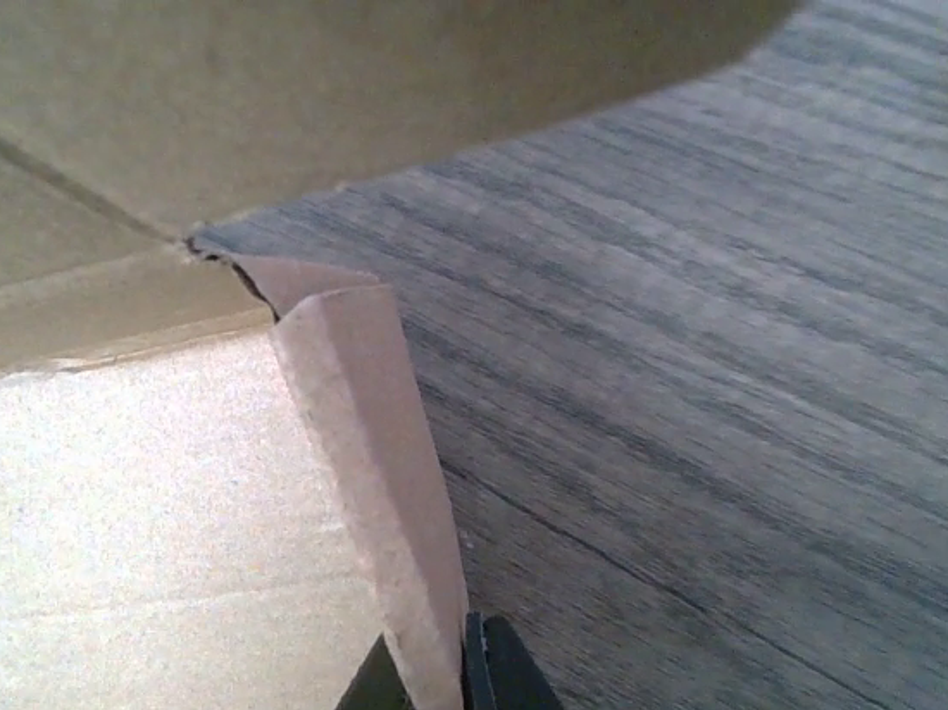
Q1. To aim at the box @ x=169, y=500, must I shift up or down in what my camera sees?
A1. Up

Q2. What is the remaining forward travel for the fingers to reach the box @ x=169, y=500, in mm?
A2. About 23 millimeters

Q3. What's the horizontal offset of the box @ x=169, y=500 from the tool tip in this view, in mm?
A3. Left by 47 millimeters

